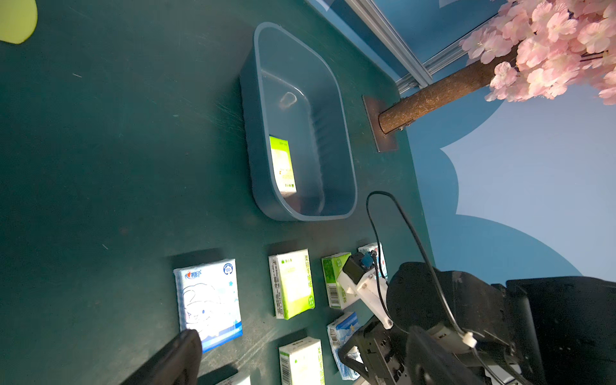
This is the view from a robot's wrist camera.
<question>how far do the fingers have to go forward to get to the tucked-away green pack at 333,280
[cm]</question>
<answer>about 18.2 centimeters</answer>
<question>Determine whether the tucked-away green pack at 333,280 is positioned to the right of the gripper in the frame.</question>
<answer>yes</answer>
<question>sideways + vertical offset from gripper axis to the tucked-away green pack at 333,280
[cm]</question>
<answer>right 4.4 centimeters; down 15.2 centimeters</answer>
